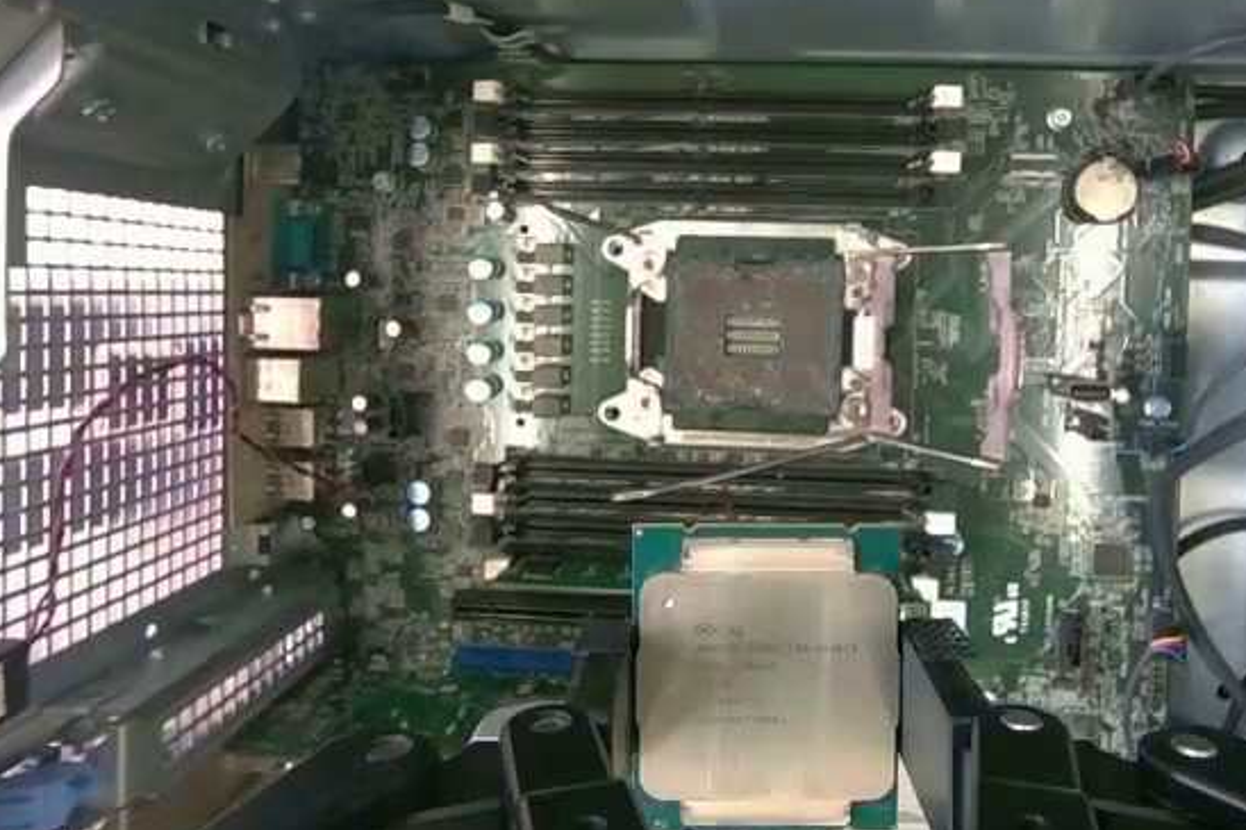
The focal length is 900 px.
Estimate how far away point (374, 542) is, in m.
0.318
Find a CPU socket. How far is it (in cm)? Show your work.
Position in the image: (758, 321)
Opposite edges: (626, 331), (885, 338)
Apparent span = √((885 − 626)² + (338 − 331)²) = 259 px
Actual span ≈ 8.7 cm
Depth = focal length × actual span ÷ apparent span = 900 × 8.7 ÷ 259 = 30.2 cm
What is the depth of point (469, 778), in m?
0.101
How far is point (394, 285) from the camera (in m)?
0.315
